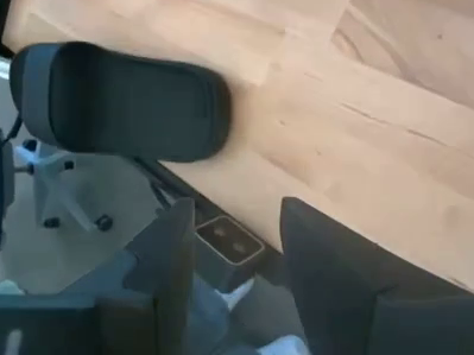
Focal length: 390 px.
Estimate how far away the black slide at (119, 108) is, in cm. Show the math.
Actual size ~ 8.9 cm
Edge pixels: (115, 153), (124, 54)
Apparent size = sqrt((124 - 115)**2 + (153 - 54)**2) = 99 px
Depth = focal length * actual size / apparent size = 390 * 8.9 / 99 = 35.1 cm
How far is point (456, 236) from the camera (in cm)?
22.7
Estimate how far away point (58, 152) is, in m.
1.67
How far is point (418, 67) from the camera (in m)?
0.23
